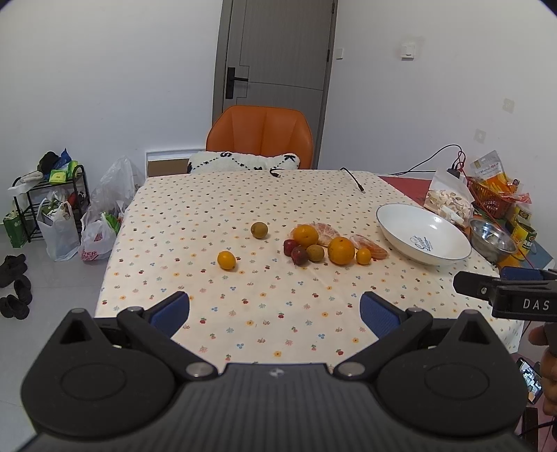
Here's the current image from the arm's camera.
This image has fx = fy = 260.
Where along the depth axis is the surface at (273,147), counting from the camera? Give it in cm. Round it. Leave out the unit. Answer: 116
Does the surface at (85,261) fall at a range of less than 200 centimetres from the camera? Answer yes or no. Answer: yes
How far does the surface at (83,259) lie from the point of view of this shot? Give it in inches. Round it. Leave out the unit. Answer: 52
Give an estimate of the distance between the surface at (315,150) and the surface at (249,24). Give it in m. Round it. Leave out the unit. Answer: 1.17
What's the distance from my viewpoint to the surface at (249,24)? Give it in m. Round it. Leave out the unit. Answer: 1.40
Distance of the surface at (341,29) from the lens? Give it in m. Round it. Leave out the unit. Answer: 1.50
